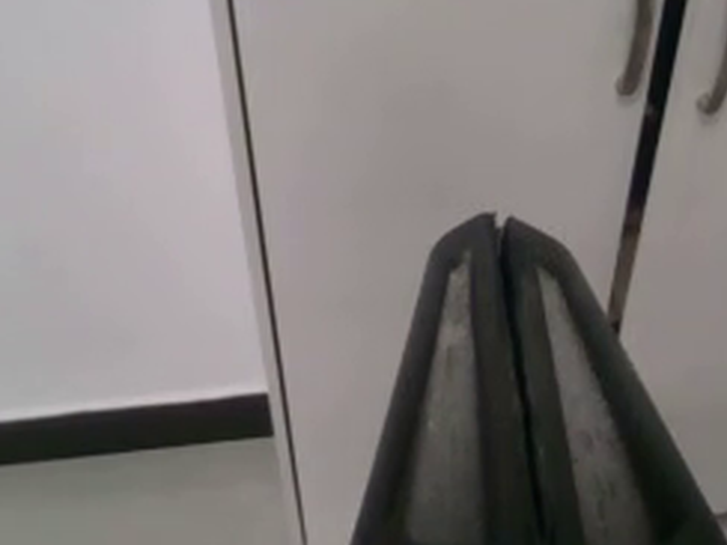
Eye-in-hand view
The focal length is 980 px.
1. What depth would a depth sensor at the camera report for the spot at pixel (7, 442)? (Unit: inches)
40.7 inches
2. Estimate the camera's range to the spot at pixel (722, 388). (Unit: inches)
28.8 inches
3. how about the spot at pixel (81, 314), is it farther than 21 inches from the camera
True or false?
true
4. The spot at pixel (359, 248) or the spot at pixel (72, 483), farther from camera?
the spot at pixel (72, 483)
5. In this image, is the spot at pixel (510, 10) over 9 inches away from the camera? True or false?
true
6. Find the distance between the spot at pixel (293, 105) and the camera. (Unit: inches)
20.2 inches
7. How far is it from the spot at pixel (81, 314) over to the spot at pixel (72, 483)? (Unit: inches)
8.3 inches
